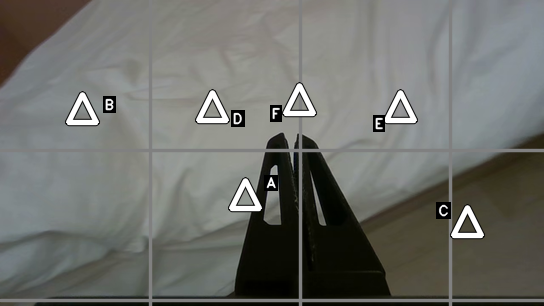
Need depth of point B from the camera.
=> 0.534m
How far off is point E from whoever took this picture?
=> 0.411m
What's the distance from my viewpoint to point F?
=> 0.438m
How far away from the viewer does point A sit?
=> 0.391m
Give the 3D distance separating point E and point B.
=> 0.576m
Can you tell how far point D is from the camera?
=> 0.455m
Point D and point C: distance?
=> 0.889m
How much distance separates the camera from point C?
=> 0.875m
